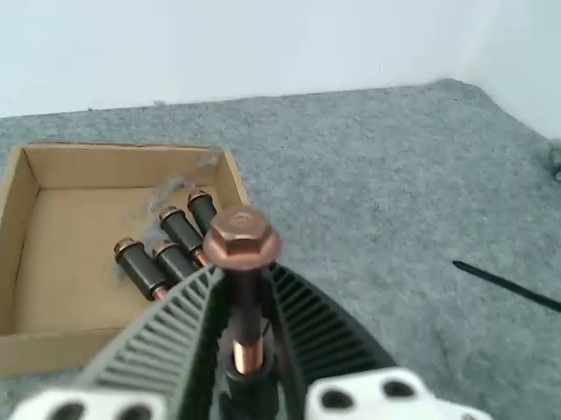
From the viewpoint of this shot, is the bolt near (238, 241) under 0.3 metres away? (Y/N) Y
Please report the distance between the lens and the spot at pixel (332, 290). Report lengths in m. 0.303 metres
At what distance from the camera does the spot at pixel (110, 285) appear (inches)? 10.7 inches
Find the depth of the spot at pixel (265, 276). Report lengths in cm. 11.8 centimetres
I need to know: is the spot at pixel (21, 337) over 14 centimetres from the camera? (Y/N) Y
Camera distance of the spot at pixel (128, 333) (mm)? 90 millimetres
